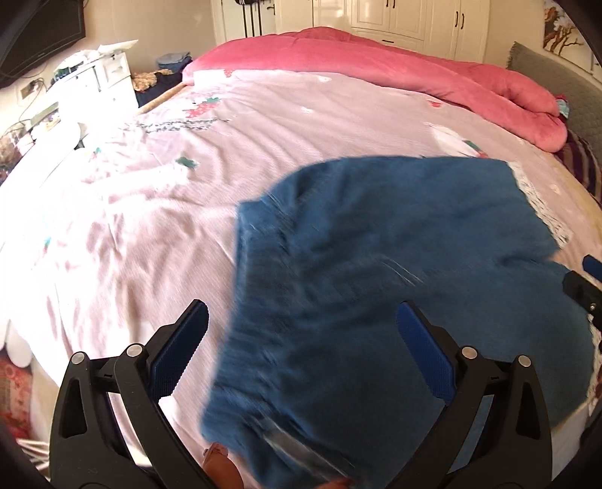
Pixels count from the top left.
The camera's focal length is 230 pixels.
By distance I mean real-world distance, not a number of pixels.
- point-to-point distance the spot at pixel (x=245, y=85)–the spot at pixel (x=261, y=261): 55.3 cm
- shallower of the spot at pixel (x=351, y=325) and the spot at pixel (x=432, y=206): The spot at pixel (x=351, y=325)
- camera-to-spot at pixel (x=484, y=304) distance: 14.9 cm
